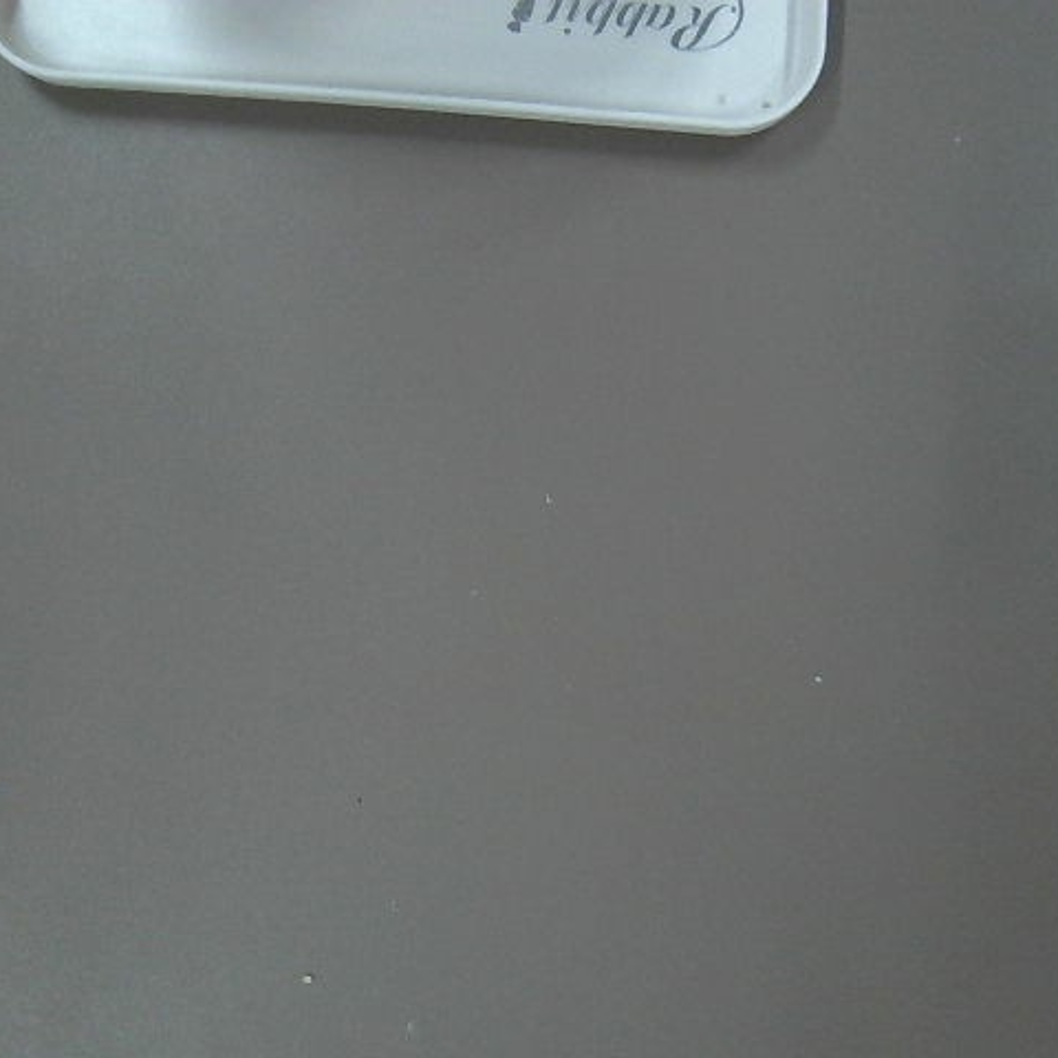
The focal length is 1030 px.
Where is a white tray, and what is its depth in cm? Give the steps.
Pixel: (688, 67)
Opposite edges: (18, 67), (821, 67)
Span in pixels = 821 - 18 = 803 px
True span ≈ 29.0 cm
Depth = focal length * true span / span in pixels = 1030 * 29.0 / 803 = 37.2 cm
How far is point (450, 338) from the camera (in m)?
0.368
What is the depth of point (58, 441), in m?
0.359
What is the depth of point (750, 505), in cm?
36.6
